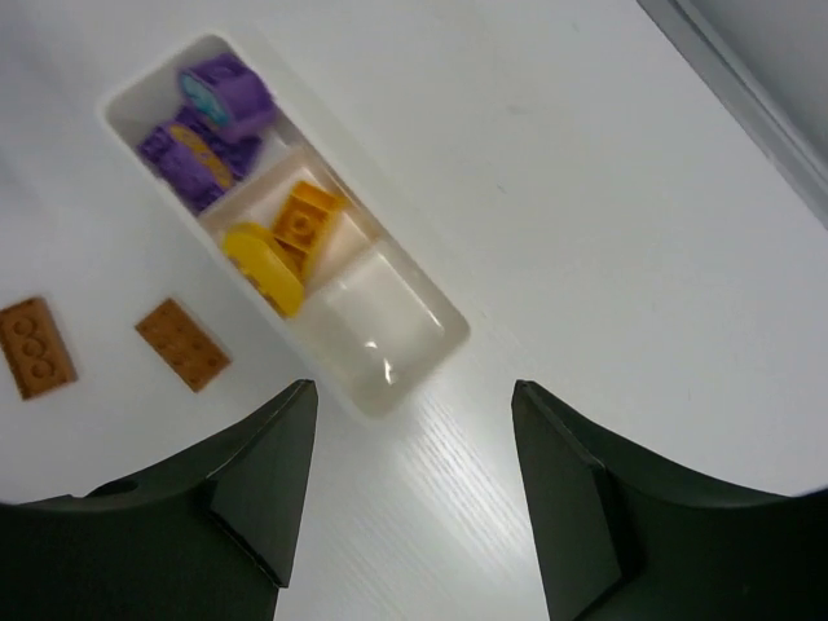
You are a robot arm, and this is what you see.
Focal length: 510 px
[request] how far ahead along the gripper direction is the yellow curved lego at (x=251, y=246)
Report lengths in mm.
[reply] 143mm
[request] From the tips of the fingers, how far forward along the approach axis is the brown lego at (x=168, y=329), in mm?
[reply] 145mm
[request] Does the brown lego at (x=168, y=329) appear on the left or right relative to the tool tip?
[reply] left
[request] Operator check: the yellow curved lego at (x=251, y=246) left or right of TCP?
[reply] left
